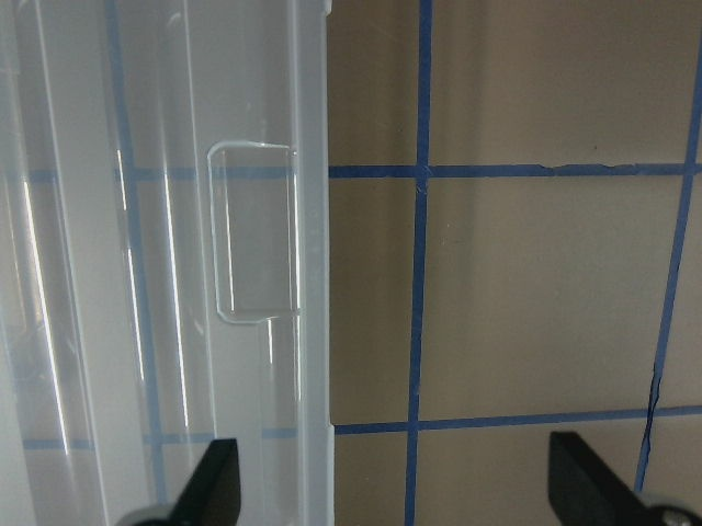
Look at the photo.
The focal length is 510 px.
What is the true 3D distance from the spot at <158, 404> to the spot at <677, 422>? 506 mm
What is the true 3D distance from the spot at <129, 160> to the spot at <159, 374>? 185 mm
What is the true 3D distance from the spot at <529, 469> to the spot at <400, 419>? 147 mm
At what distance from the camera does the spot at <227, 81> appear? 396 mm
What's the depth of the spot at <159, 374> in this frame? 450 mm
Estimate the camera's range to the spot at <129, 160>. 403 mm
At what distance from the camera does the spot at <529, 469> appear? 511 mm
